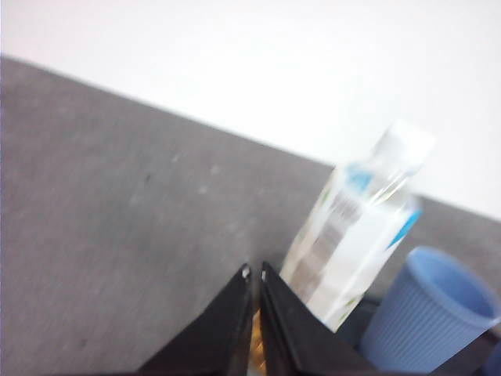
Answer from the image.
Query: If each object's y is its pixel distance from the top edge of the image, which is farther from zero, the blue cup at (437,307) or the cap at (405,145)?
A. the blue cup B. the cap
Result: A
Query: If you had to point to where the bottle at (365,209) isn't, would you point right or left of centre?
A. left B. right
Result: A
